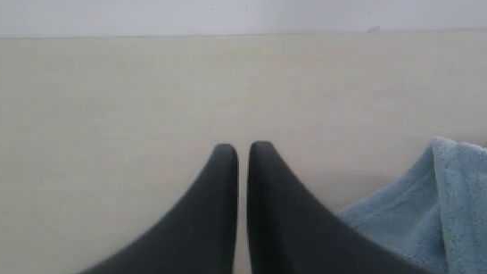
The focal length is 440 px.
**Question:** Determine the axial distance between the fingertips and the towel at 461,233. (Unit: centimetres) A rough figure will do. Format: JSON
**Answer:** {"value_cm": 18}

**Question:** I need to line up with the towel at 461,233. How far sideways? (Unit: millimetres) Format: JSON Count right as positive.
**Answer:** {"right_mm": 170}

